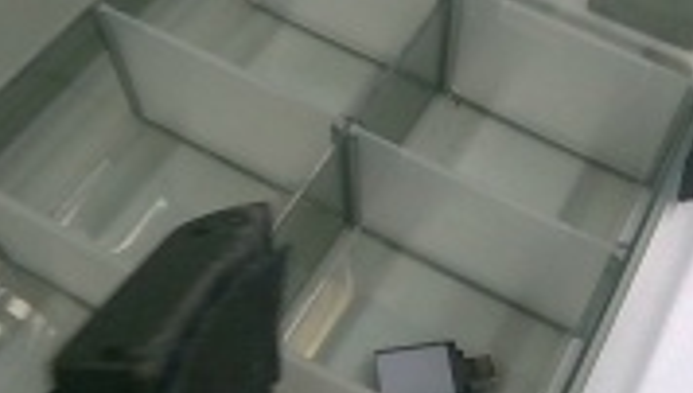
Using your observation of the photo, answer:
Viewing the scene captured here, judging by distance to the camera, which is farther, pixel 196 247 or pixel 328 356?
pixel 328 356

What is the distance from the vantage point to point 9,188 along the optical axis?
8.71 inches

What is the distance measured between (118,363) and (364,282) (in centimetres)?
13.7

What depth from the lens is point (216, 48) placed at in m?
0.24

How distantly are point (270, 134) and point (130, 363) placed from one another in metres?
0.13

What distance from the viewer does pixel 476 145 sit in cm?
22.5

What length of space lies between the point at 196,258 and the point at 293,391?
0.09 m

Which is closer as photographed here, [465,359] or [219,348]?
[219,348]

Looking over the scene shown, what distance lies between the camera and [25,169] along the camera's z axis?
223 mm

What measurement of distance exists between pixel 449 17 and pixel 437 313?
0.238ft

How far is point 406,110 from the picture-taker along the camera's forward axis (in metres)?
0.21

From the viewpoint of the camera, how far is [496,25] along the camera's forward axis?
201 mm

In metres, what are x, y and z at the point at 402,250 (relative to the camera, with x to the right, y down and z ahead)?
(0.014, 0.013, 0.208)

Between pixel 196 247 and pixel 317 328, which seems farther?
pixel 317 328

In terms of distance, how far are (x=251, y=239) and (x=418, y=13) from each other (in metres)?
0.14

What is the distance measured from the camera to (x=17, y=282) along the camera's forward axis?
8.21 inches

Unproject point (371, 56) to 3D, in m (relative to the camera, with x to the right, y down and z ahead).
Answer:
(0.008, -0.039, 0.240)

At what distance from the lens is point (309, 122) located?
0.613 feet

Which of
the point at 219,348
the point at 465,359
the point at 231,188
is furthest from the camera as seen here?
the point at 231,188

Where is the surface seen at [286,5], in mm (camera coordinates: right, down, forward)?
(-16, -54, 243)

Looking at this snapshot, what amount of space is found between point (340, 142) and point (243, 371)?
0.10m

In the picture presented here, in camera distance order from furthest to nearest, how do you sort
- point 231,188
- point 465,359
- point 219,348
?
point 231,188 > point 465,359 > point 219,348

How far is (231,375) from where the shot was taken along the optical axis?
0.09m
